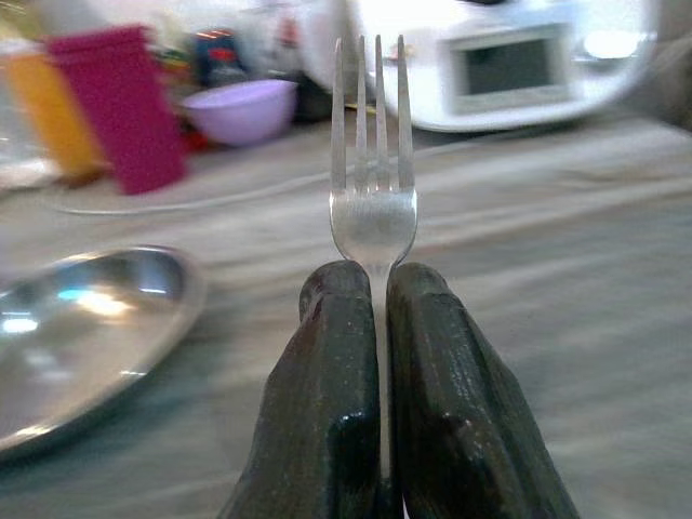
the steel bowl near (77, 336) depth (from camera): 25.3 centimetres
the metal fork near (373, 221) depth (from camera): 12.4 centimetres
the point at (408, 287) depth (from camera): 8.4 centimetres
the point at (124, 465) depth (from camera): 18.0 centimetres
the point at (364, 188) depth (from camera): 13.0 centimetres
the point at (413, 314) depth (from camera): 7.3 centimetres
